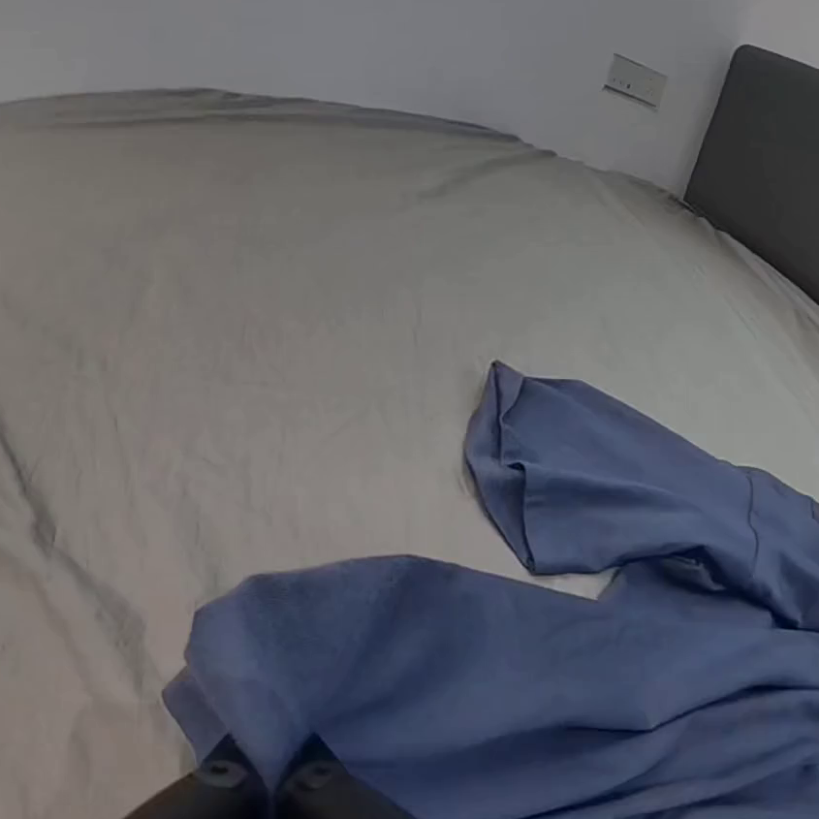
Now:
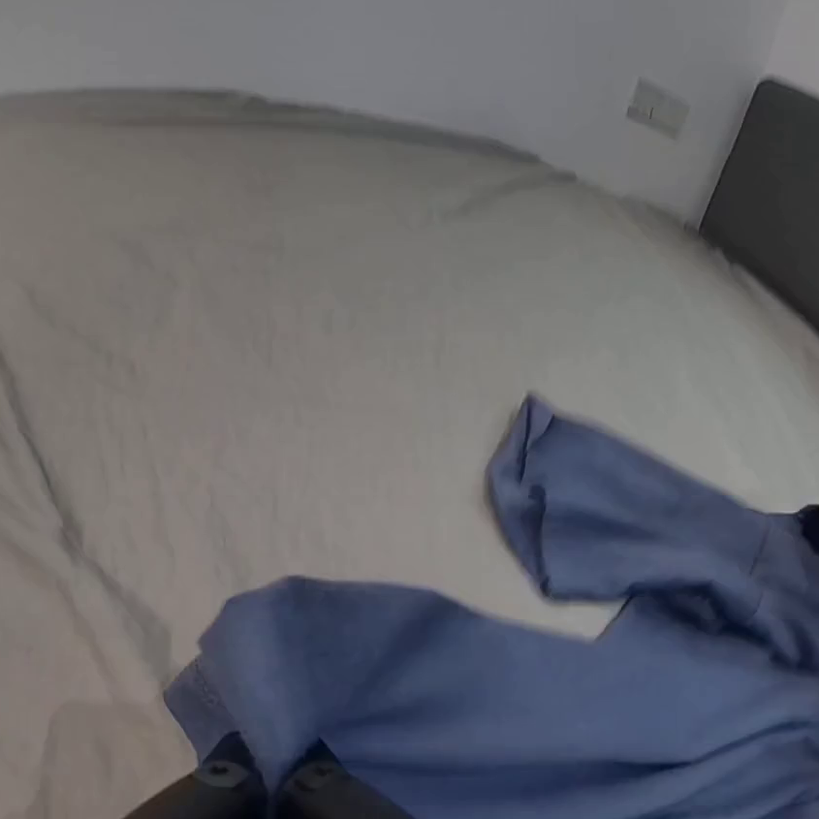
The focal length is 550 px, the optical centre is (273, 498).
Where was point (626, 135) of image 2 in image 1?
[604, 109]
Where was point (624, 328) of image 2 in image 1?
[608, 298]
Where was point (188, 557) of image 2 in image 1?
[162, 547]
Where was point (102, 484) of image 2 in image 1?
[75, 478]
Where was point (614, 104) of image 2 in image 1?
[592, 80]
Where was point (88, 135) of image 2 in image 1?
[62, 140]
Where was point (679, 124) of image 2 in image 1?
[658, 96]
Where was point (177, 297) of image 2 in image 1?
[150, 291]
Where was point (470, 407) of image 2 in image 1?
[449, 383]
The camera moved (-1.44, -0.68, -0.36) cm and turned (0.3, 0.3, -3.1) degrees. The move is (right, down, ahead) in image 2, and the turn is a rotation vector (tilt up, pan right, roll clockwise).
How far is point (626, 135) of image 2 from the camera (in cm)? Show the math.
Same point in image 1: (604, 109)
Lens distortion: too large to triangulate
Depth by eye ≈ 97.0 cm
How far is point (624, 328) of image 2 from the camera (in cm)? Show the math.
Same point in image 1: (608, 298)
Lens distortion: too large to triangulate
Depth by eye ≈ 50.5 cm
